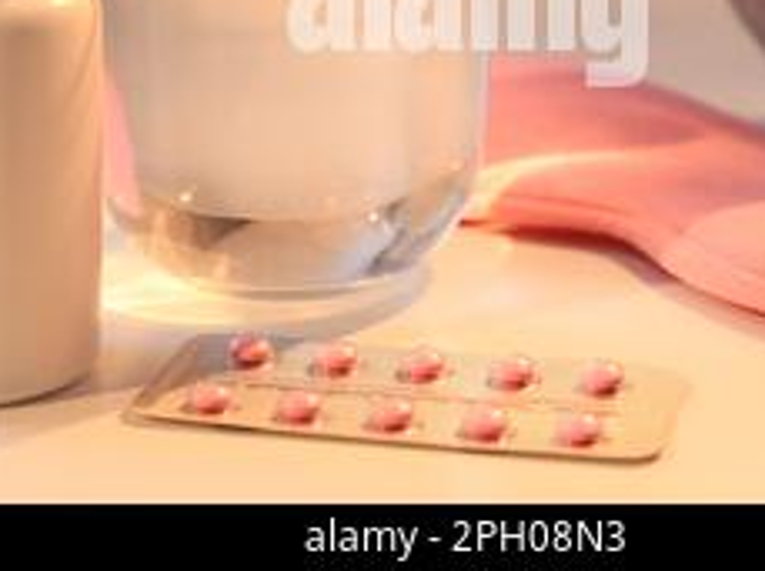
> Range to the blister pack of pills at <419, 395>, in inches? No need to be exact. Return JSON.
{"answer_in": 25}
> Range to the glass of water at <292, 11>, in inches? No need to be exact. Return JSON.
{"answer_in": 26}
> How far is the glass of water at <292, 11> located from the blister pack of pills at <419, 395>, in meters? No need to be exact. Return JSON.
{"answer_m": 0.07}
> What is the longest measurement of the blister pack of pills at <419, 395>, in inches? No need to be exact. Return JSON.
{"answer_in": 4}
